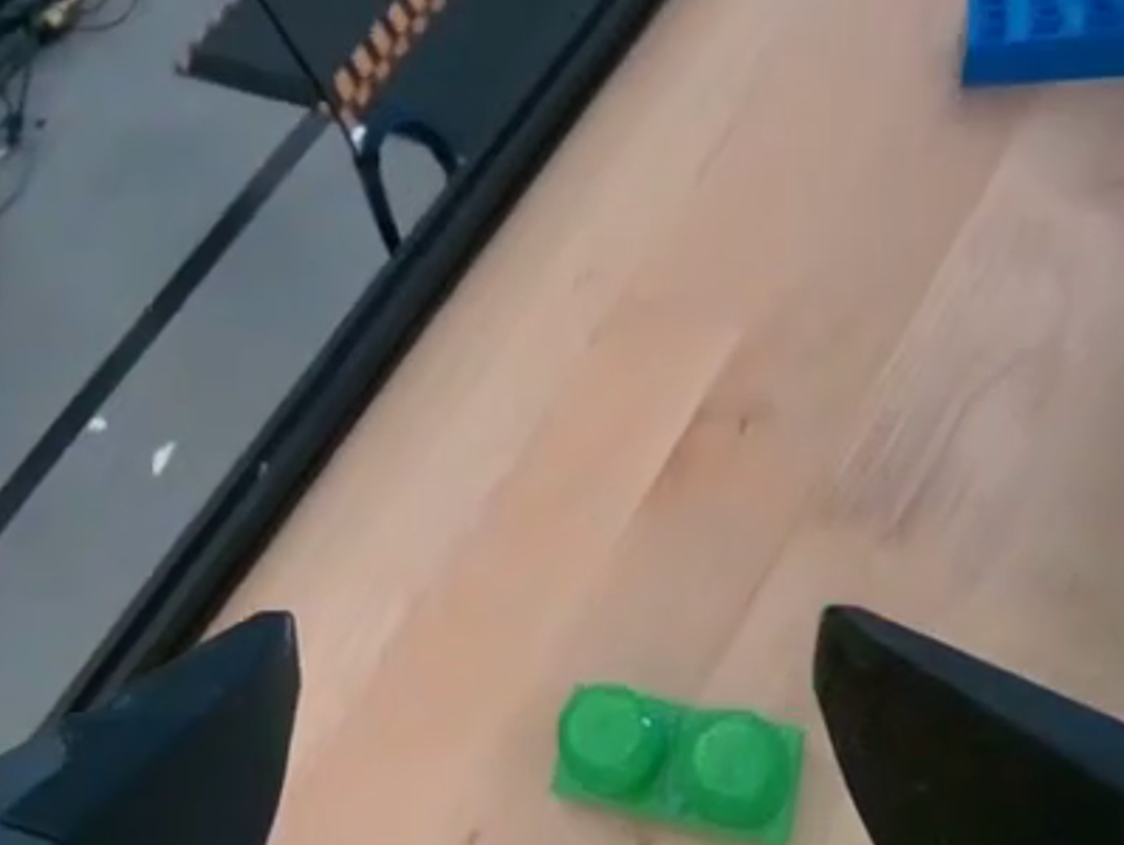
Question: The blue block at 1043,32 or the green block at 690,767, which one's closer?
Answer: the green block

Question: How broad is the green block at 690,767 in inches?
Answer: approx. 1.2 inches

Question: Whats the length of the green block at 690,767
Give it in inches.
Answer: approx. 2.4 inches

Question: How much is the distance from the green block at 690,767 to the blue block at 1043,32 in inches?
Answer: approx. 11.0 inches

